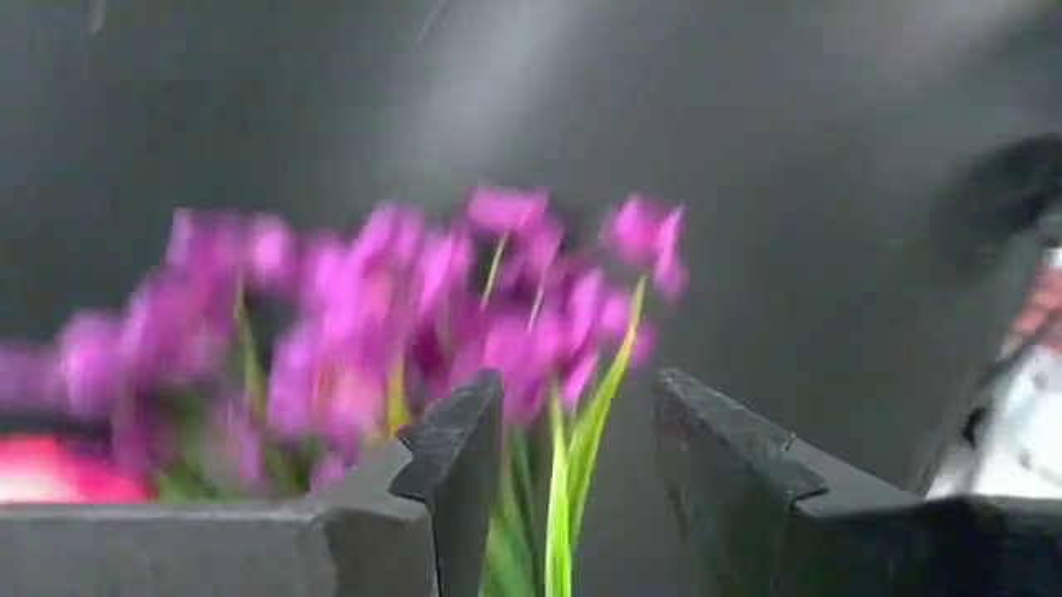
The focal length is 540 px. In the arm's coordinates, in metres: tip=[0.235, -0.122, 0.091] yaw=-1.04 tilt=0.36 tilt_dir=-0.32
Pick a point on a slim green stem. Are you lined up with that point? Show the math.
Slim green stem: pixel (565, 496)
Spot straight below the gripper: (489, 324)
Offset right in the picture ~ 0.032 m
Offset up in the picture ~ -0.074 m
Picture right, in the arm's axes = (cos(yaw), sin(yaw)) = (cos(-1.04), sin(-1.04)) = (0.506, -0.862)
Picture up, in the arm's axes = (-sin(yaw), cos(yaw)) = (0.862, 0.506)
Move = offset right * picture right + offset up * picture up = 0.032 * (0.506, -0.862) + (-0.074) * (0.862, 0.506) = (-0.048, -0.065) m
New position = tip + move = (0.235, -0.122) + (-0.048, -0.065) = (0.187, -0.187) m
Length of the move = sqrt((-0.048)**2 + (-0.065)**2) = 0.081 m
Lined up (within 0.02 m)? 0.081 >= 0.02, so no
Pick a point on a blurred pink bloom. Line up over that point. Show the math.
Blurred pink bloom: pixel (58, 473)
Spot straight below the gripper: (489, 324)
Offset right in the picture ~ -0.139 m
Offset up in the picture ~ -0.040 m
Picture right, in the arm's axes = (cos(yaw), sin(yaw)) = (cos(-1.04), sin(-1.04)) = (0.506, -0.862)
Picture up, in the arm's axes = (-sin(yaw), cos(yaw)) = (0.862, 0.506)
Move = offset right * picture right + offset up * picture up = -0.139 * (0.506, -0.862) + (-0.040) * (0.862, 0.506) = (-0.105, 0.100) m
New position = tip + move = (0.235, -0.122) + (-0.105, 0.100) = (0.130, -0.022) m
Length of the move = sqrt((-0.105)**2 + 0.100**2) = 0.145 m
Lined up before moving (within 0.02 m)? 0.145 >= 0.02, so no
